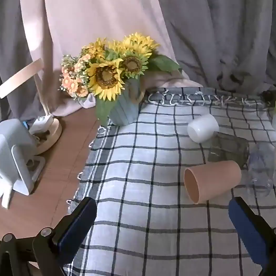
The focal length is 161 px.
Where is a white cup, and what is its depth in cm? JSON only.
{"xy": [202, 127], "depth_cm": 39.3}
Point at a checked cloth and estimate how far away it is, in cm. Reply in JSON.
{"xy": [151, 210], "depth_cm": 31.5}
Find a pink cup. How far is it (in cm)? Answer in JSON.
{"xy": [213, 181], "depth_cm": 28.3}
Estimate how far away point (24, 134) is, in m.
0.316
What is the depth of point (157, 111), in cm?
54.4
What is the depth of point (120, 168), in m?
0.388
